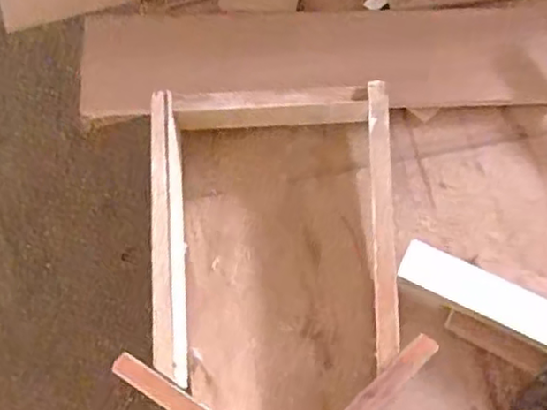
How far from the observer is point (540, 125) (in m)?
0.666

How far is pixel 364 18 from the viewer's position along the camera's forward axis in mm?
731

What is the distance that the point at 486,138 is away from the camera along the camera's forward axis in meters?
0.671

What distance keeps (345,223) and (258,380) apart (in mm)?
168

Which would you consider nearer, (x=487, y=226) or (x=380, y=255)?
(x=380, y=255)

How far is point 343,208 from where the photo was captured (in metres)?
0.658

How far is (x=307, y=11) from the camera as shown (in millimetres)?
739

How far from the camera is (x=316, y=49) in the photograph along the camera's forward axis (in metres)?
0.727

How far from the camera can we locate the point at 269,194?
66.7cm

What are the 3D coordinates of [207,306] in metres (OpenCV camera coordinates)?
(-0.061, 0.093, 0.627)

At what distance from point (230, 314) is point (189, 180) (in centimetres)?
14.1

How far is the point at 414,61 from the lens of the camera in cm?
70.8

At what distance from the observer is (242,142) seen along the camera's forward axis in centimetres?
70.2

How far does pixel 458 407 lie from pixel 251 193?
27.1cm

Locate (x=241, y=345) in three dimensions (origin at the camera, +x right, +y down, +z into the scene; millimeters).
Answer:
(-28, 124, 606)

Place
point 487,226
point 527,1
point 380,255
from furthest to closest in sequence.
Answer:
point 527,1 > point 487,226 > point 380,255

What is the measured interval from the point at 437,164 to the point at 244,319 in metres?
0.241

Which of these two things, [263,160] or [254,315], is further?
[263,160]

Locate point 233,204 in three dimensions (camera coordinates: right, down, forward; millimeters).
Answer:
(-39, 0, 663)

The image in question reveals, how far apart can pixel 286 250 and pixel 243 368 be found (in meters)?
0.116

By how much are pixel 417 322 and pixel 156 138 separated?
286 millimetres

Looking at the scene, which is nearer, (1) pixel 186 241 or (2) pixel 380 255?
(2) pixel 380 255

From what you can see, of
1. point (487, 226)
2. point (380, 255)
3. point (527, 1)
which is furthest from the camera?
point (527, 1)
